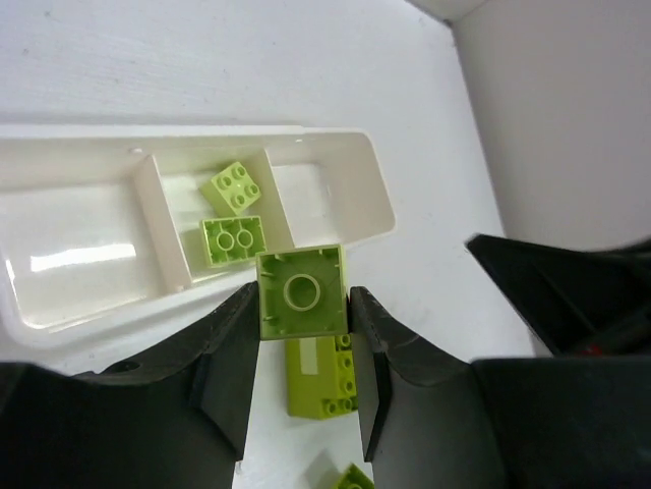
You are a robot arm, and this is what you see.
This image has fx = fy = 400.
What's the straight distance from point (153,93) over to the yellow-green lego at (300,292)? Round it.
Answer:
About 23cm
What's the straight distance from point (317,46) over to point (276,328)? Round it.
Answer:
About 38cm
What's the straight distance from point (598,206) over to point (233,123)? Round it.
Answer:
About 58cm
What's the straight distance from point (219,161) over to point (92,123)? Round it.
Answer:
About 8cm
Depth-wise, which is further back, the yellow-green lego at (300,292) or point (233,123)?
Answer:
Point (233,123)
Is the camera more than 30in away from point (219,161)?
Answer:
No
